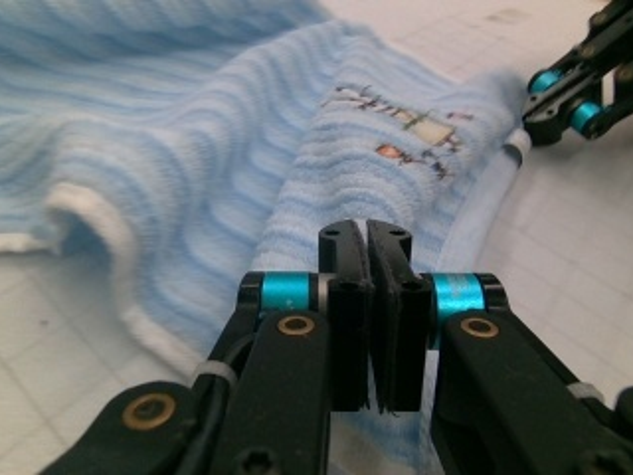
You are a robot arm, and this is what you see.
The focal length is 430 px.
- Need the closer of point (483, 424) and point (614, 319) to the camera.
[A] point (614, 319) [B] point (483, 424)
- B
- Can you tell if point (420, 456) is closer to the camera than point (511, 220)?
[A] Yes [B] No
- A
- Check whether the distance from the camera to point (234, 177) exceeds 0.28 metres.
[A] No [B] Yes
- A
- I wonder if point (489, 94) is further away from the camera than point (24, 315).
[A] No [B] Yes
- B
